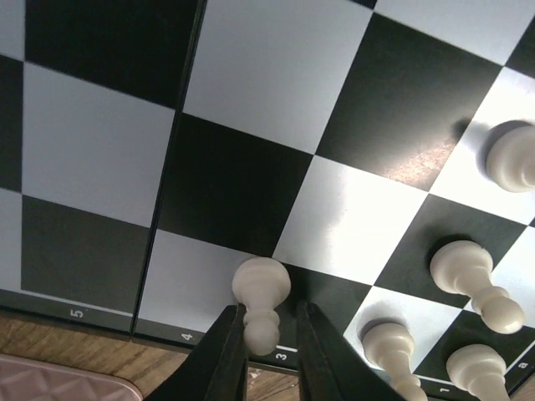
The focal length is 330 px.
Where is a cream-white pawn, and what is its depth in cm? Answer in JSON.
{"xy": [476, 368], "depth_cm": 10.4}
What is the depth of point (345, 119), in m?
0.074
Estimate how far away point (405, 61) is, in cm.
6.9
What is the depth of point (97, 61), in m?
0.067
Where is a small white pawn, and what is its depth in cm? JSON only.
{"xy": [512, 156], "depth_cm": 7.4}
